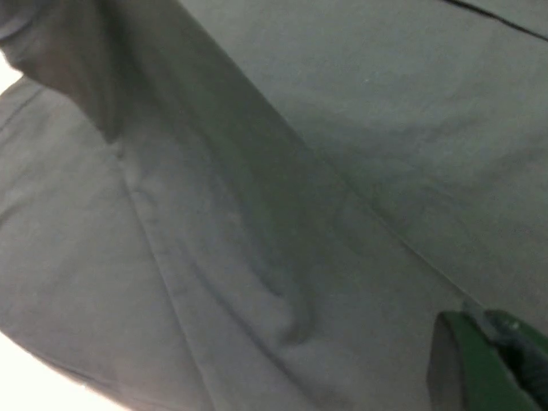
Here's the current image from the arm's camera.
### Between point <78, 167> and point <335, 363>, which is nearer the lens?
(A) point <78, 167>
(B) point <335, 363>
B

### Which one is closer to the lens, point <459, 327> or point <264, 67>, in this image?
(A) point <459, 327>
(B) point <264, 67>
A

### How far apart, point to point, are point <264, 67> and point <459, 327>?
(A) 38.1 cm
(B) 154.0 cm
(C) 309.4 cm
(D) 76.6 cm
A

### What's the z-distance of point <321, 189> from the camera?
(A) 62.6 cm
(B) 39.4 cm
B

